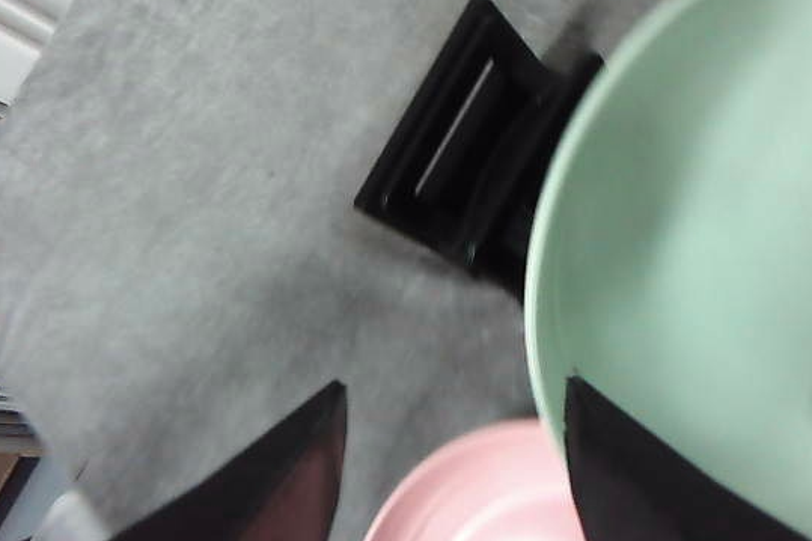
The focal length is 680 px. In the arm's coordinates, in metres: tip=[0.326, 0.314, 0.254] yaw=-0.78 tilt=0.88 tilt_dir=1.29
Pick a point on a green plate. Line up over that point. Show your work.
Green plate: pixel (743, 243)
Going straight down, the gripper lands at: (698, 464)
Offset right in the picture: about 0.040 m
Offset up in the picture: about 0.070 m
Picture right, in the arm's axes = (cos(yaw), sin(yaw)) = (cos(-0.78), sin(-0.78)) = (0.711, -0.703)
Picture up, in the arm's axes = (-sin(yaw), cos(yaw)) = (0.703, 0.711)
Move = offset right * picture right + offset up * picture up = 0.040 * (0.711, -0.703) + 0.070 * (0.703, 0.711) = (0.078, 0.022) m
Target = tip + move = (0.326, 0.314) + (0.078, 0.022) = (0.404, 0.336) m
Distance to move = sqrt(0.078^2 + 0.022^2) = 0.081 m
Lined up before moving (within 0.02 m)? 0.081 >= 0.02, so no
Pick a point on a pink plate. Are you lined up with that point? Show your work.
Pink plate: pixel (472, 526)
Going straight down, the gripper lands at: (698, 464)
Offset right in the picture: about -0.106 m
Offset up in the picture: about -0.027 m
Picture right, in the arm's axes = (cos(yaw), sin(yaw)) = (cos(-0.78), sin(-0.78)) = (0.711, -0.703)
Picture up, in the arm's axes = (-sin(yaw), cos(yaw)) = (0.703, 0.711)
Move = offset right * picture right + offset up * picture up = -0.106 * (0.711, -0.703) + (-0.027) * (0.703, 0.711) = (-0.094, 0.055) m
Target = tip + move = (0.326, 0.314) + (-0.094, 0.055) = (0.232, 0.369) m
Distance to move = sqrt((-0.094)^2 + 0.055^2) = 0.109 m
Lined up (within 0.02 m)? 0.109 >= 0.02, so no
